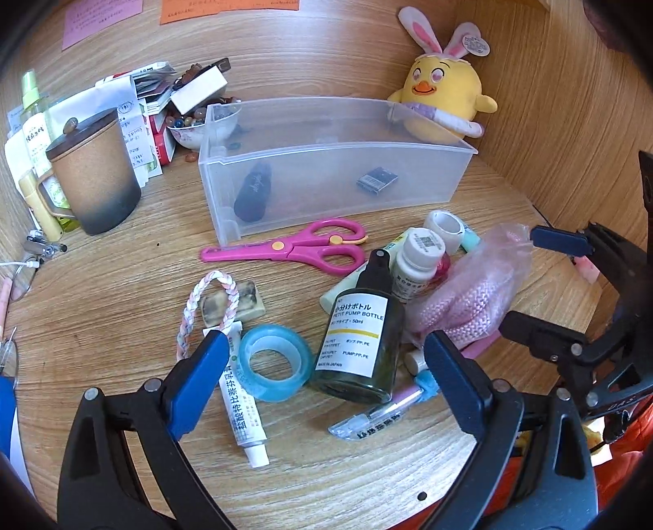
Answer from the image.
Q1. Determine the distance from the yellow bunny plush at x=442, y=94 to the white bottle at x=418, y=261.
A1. 32.8 cm

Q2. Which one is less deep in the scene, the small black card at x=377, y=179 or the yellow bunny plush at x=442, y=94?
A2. the small black card

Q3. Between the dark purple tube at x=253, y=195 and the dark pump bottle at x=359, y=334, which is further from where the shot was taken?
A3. the dark purple tube

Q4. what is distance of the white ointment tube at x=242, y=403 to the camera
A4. 10.7 cm

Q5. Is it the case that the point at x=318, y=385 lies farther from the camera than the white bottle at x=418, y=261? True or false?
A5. false

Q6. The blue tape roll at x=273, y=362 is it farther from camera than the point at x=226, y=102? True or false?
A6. false

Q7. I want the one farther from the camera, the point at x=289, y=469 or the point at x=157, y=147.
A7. the point at x=157, y=147

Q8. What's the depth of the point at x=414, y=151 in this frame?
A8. 18.8 cm

